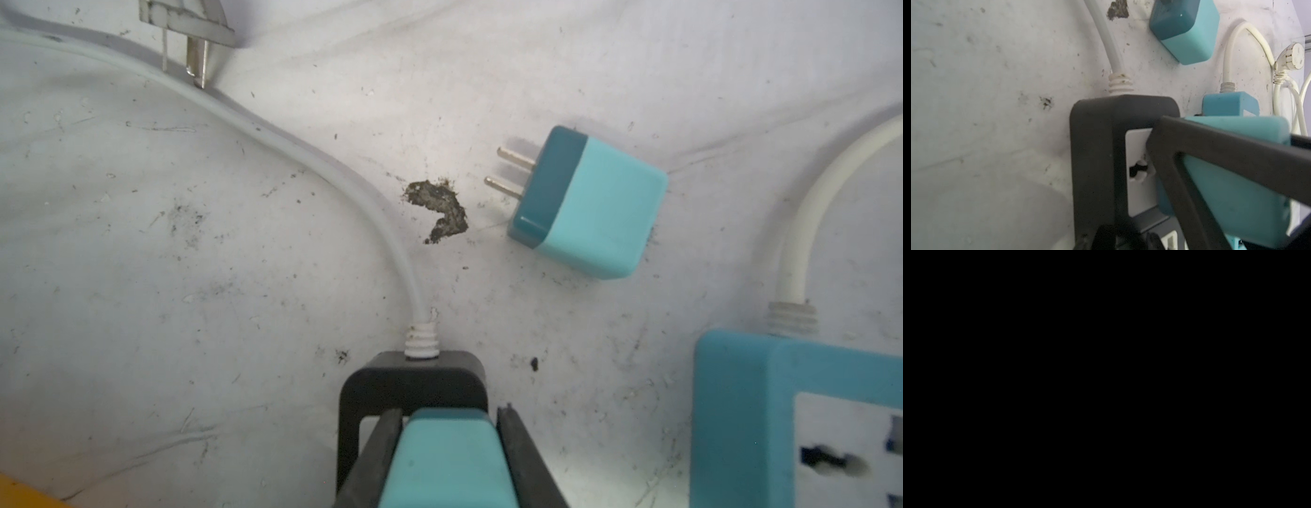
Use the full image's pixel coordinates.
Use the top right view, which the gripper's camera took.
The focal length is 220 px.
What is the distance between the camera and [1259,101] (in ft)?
0.965

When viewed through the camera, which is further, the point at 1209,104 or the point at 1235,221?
the point at 1209,104

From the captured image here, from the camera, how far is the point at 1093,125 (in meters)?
0.094

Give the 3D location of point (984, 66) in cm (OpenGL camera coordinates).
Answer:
(-4.8, 2.1, -8.5)

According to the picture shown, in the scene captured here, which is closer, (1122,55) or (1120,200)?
(1120,200)

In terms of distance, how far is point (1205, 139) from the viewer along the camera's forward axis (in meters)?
0.072

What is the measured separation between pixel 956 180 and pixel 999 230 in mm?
24

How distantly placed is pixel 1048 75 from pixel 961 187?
0.053 m

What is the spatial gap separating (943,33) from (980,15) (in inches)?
0.56

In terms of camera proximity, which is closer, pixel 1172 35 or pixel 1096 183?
pixel 1096 183

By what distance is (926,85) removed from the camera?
7.5 cm

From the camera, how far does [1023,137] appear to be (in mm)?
94

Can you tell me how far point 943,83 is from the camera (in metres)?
0.078

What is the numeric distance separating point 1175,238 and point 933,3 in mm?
136

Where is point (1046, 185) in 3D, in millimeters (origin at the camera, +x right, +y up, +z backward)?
(-29, -25, -100)

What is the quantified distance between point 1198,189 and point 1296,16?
1.939 feet

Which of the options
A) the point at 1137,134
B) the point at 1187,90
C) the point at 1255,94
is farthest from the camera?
the point at 1255,94

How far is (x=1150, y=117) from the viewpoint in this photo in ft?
0.324

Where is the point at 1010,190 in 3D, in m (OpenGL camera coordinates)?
(-0.041, -0.025, -0.091)

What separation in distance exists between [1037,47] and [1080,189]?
0.063 metres

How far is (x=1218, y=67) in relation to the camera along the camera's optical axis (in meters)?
0.212

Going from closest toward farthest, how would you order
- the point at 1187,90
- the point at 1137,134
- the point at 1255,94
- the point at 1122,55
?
the point at 1137,134 → the point at 1122,55 → the point at 1187,90 → the point at 1255,94

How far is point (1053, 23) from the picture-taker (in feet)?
0.338
